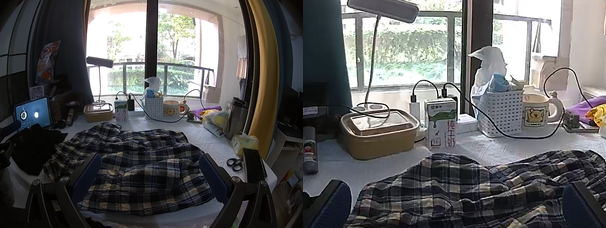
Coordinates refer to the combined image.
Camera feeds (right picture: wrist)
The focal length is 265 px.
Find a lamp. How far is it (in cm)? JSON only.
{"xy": [382, 8], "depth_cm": 50.1}
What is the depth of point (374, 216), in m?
0.338
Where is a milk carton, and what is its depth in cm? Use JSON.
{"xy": [441, 124], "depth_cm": 56.7}
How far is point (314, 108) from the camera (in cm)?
46.9
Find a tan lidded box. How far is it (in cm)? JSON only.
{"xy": [378, 133], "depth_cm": 52.2}
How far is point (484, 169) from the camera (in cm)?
41.5
